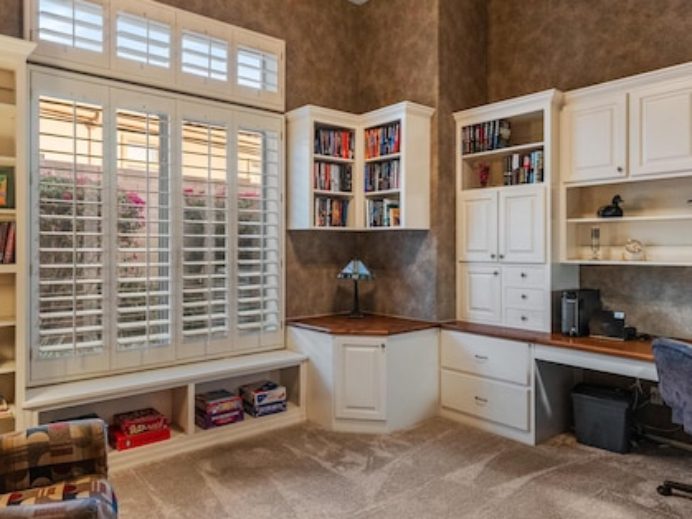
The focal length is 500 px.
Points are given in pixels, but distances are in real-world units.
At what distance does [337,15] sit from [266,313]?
2.66 m

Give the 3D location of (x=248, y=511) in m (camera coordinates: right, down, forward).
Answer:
(-0.49, 1.25, 2.42)

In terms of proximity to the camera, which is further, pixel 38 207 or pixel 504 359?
pixel 504 359

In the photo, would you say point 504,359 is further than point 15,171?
Yes

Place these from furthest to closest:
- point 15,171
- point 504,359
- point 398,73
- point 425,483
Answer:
point 398,73 > point 504,359 > point 425,483 > point 15,171

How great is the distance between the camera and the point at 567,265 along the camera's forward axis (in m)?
3.85

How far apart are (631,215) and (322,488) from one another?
2700mm

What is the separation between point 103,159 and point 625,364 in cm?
332

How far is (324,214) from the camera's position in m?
4.03

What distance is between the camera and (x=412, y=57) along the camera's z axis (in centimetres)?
418

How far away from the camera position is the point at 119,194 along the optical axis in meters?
3.05

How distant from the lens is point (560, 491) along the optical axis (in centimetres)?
283

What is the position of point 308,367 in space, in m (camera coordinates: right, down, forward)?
(-0.30, 0.82, 3.80)

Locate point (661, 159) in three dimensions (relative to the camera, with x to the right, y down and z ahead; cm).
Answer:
(185, -59, 330)

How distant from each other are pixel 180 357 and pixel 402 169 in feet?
7.00

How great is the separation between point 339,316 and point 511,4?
9.46 feet

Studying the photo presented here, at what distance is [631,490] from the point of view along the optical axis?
2.87 metres

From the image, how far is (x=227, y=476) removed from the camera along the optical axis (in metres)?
2.79

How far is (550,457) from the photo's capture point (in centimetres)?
330

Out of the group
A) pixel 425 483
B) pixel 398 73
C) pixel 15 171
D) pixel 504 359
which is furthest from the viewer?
pixel 398 73

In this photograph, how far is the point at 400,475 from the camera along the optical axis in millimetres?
2944

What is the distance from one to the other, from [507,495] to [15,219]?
2.96m
